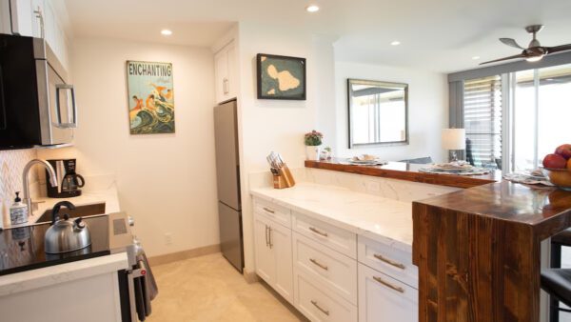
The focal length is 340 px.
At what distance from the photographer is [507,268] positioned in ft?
2.83

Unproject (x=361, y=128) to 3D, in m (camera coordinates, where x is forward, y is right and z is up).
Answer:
(5.15, 1.16, 0.50)

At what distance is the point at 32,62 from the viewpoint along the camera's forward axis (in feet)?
4.16

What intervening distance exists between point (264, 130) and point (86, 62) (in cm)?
187

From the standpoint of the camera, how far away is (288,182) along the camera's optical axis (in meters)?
3.05

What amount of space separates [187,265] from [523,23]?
4303 millimetres

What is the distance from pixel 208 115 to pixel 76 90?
129 cm

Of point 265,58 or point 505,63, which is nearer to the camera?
point 265,58

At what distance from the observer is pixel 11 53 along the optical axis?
48.8 inches

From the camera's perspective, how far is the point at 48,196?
299 centimetres

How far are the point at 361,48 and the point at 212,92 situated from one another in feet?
6.28

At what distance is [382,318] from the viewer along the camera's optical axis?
5.49 feet

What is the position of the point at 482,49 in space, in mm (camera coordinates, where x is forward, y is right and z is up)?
(4477, 2624, 1493)

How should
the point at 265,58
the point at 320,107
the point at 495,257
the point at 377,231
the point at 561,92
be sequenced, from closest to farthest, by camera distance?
the point at 495,257, the point at 377,231, the point at 265,58, the point at 320,107, the point at 561,92

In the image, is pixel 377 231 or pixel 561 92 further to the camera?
pixel 561 92

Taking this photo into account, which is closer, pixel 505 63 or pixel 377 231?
pixel 377 231

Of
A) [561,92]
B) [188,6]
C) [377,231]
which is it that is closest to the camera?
[377,231]

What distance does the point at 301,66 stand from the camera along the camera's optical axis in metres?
3.27

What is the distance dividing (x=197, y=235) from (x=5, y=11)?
2.89 metres

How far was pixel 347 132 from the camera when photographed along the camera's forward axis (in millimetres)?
5020

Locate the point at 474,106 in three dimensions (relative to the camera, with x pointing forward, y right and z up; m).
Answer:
(6.07, 3.42, 0.99)

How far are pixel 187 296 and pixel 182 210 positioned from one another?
109 cm

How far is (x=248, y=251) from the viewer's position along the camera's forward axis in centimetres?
318
